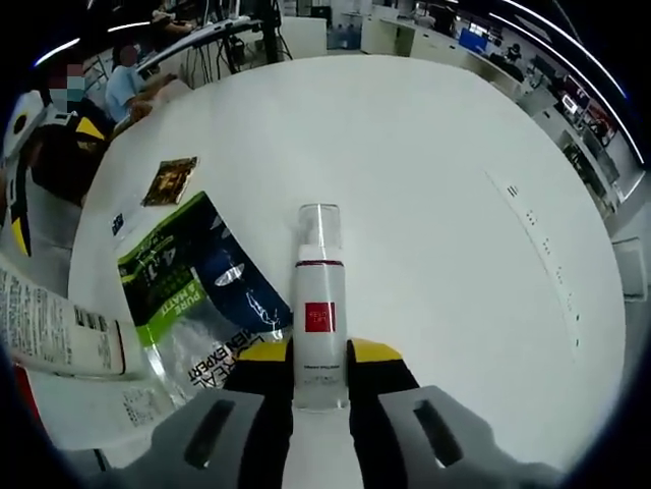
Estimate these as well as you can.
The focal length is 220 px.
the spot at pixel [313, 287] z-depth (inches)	4.5
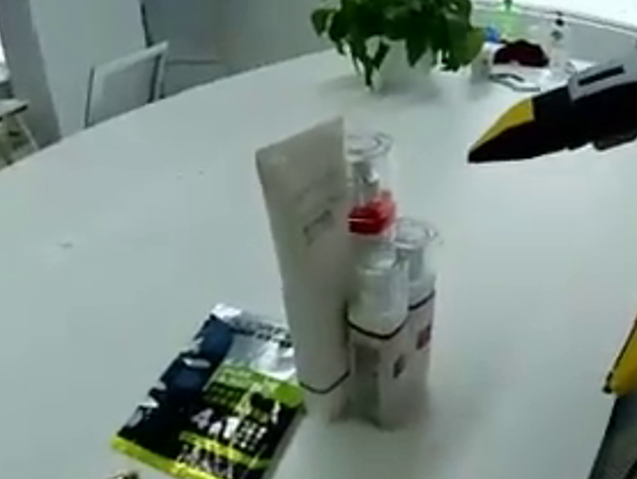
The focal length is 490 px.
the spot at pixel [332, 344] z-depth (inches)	10.7
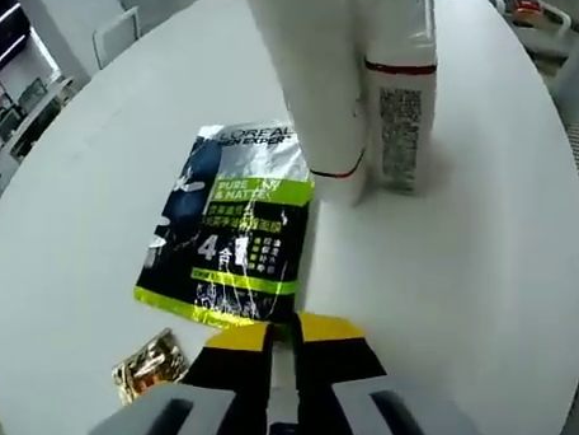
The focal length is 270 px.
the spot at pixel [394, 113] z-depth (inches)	3.8
